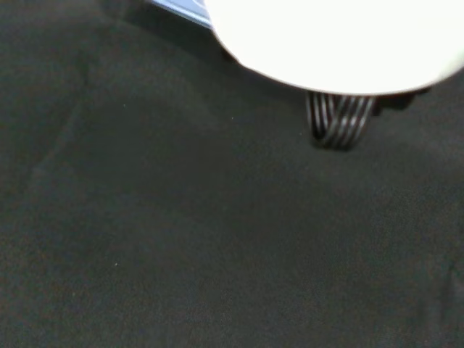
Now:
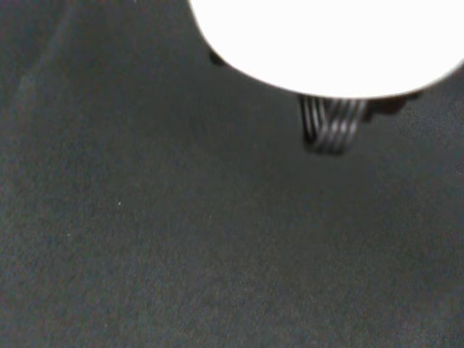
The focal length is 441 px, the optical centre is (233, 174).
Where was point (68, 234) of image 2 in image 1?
[73, 294]
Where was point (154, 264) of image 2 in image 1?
[147, 313]
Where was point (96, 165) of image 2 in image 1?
[96, 234]
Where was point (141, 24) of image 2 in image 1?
[130, 120]
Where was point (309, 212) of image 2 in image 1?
[271, 257]
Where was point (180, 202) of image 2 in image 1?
[166, 258]
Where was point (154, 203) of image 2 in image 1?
[145, 261]
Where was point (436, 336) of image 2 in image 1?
out of view
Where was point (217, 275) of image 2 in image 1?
[200, 317]
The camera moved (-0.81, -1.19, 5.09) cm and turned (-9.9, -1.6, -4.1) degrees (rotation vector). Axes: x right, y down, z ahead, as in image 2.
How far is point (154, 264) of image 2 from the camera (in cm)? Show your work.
Match in image 1: (147, 313)
Lens distortion: small
With the camera's turn undone = (147, 313) rotated by (9.9, 1.6, 4.1) degrees = (156, 227)
Parallax in y = 227 - 264 = -37 px
Pixels from centre = 227 - 174 = 53 px
Depth = (focal length * move down - pixels from centre * move ahead) / parallax = (441 * (-1.19) - 53 * 5.09) / (-37) = (-524.79 - 269.77) / (-37) = -794.56 / (-37) = 21.5 cm
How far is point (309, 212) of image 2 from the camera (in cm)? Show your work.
Match in image 1: (271, 257)
Lens distortion: small
With the camera's turn undone = (271, 257) rotated by (9.9, 1.6, 4.1) degrees = (279, 183)
Parallax in x = 279 - 309 = -30 px
Pixels from centre = 279 - 233 = 46 px
Depth = (focal length * move right - pixels from centre * move ahead) / parallax = (441 * (-0.81) - 46 * 5.09) / (-30) = (-357.21 - 234.14) / (-30) = -591.35 / (-30) = 19.7 cm
